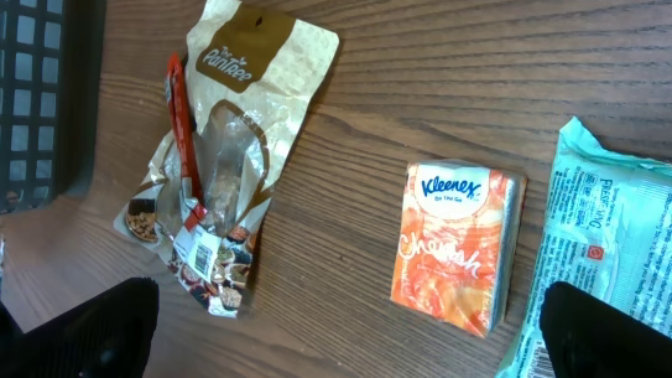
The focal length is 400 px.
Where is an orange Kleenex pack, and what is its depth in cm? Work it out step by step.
Position in the image: (456, 241)
Opposite edges: (443, 320), (468, 165)
Size in the image = √((468 − 443)² + (320 − 165)²) = 157 px
True size ≈ 7.4 cm
Depth = focal length × true size ÷ size in the image = 400 × 7.4 ÷ 157 = 18.9 cm
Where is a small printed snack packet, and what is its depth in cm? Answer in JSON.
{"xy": [201, 260], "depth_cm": 29.3}
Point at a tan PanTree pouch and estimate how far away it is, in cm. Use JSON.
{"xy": [250, 68], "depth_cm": 28.0}
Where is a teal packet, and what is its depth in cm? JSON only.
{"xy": [652, 241], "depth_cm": 14.0}
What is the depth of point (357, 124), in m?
0.25
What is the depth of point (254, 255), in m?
0.30
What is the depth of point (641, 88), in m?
0.16
